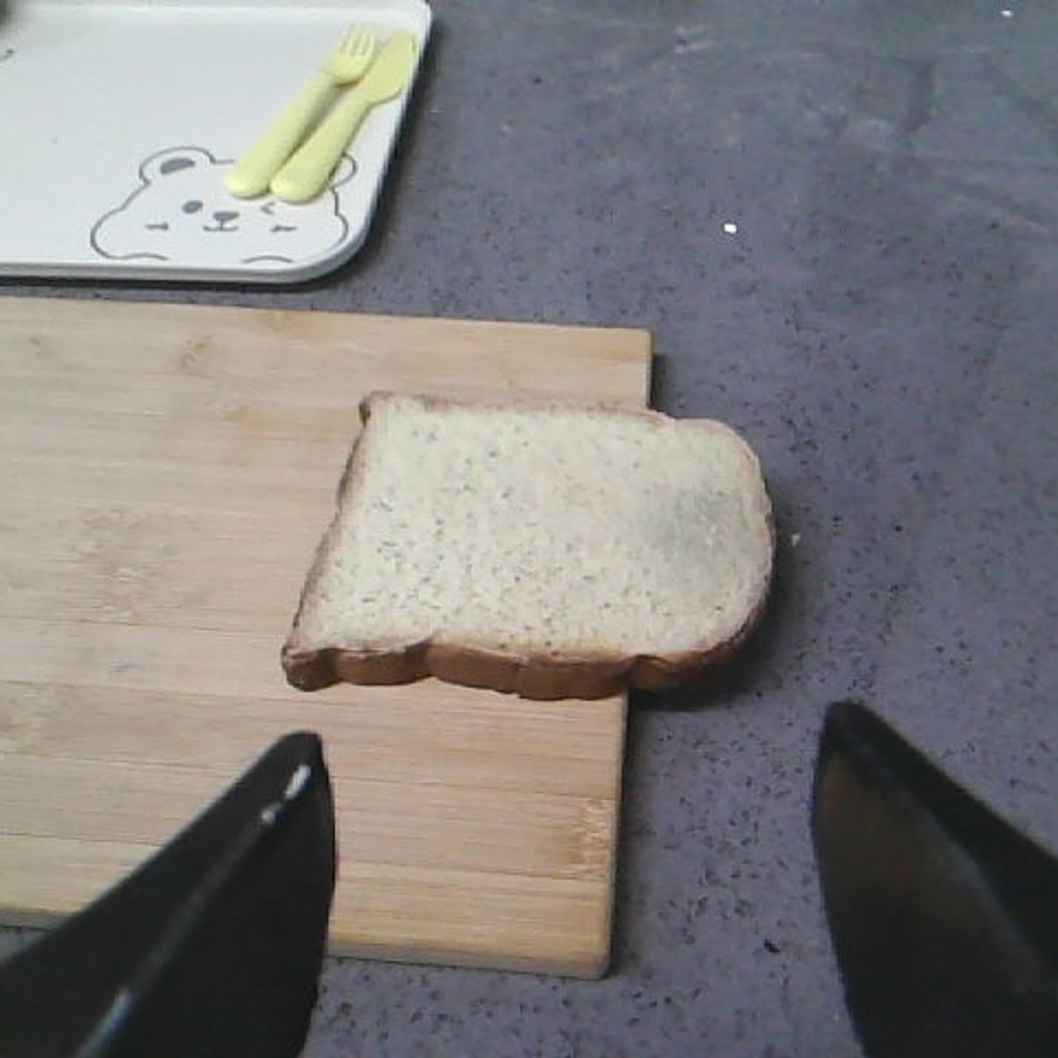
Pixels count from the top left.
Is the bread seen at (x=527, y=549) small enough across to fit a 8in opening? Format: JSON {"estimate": true}
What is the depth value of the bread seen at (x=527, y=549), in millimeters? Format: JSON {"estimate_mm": 325}
